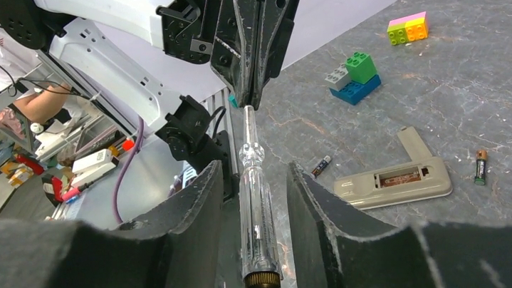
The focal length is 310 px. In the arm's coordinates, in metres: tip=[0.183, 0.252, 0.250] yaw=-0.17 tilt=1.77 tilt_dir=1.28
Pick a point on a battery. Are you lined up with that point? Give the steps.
Battery: at (481, 154)
Spot straight below the gripper: (255, 165)
Error right in the image ≈ 0.161 m
Error up in the image ≈ 0.146 m
Image right, in the arm's axes = (cos(yaw), sin(yaw)) = (cos(-0.17), sin(-0.17)) = (0.986, -0.169)
Image up, in the arm's axes = (-sin(yaw), cos(yaw)) = (0.169, 0.986)
Move = error right * image right + error up * image up = 0.161 * (0.986, -0.169) + 0.146 * (0.169, 0.986) = (0.183, 0.117) m
Target = tip + move = (0.183, 0.252) + (0.183, 0.117) = (0.366, 0.369) m
Distance to move = sqrt(0.183^2 + 0.117^2) = 0.217 m
Lined up (within 0.02 m)? 0.217 >= 0.02, so no
